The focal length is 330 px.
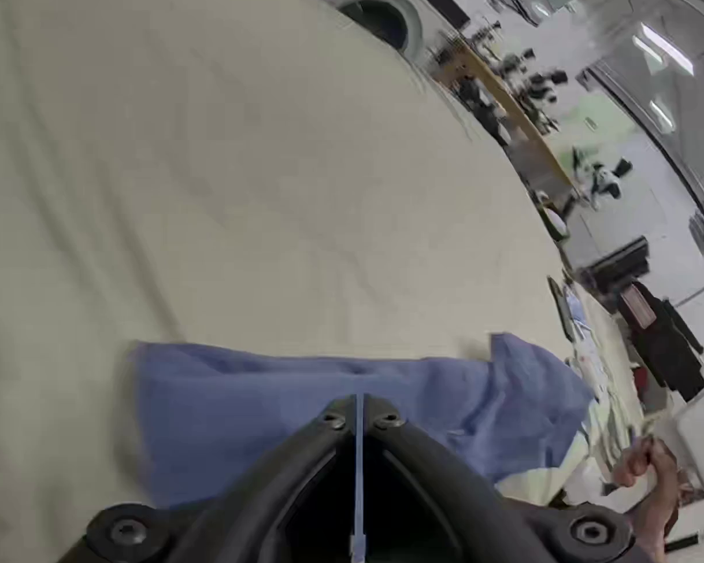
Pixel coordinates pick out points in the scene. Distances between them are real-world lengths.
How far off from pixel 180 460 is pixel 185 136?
205mm

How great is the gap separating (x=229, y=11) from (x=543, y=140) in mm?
1883

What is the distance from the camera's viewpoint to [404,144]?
46.0 centimetres

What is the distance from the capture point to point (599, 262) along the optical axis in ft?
13.33

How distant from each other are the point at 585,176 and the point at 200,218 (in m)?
4.48

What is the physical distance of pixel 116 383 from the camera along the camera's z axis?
0.12 meters

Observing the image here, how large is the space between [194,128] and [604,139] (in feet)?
17.94

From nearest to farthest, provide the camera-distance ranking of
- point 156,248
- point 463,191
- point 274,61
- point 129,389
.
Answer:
point 129,389, point 156,248, point 274,61, point 463,191

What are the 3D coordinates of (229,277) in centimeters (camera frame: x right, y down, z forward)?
(-7.2, -0.1, 18.6)

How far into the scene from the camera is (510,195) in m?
0.83

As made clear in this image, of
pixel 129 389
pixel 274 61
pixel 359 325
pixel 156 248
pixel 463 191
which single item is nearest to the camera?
pixel 129 389

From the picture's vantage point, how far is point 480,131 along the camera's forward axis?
0.99 metres

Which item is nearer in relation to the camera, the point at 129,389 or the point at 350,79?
the point at 129,389

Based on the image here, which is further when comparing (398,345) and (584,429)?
(584,429)

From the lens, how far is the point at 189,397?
13.5 cm

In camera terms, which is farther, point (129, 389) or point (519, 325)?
point (519, 325)

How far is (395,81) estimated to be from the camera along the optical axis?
1.991 ft

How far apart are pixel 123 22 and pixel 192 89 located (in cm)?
11.3

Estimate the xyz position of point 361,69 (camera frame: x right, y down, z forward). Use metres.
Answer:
(0.017, -0.381, 0.512)

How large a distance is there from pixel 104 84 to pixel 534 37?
7.45 m

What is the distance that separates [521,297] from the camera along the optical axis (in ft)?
1.71

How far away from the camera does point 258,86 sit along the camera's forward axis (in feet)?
0.93

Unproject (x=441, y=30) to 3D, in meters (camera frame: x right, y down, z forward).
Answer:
(0.375, -1.035, 1.069)
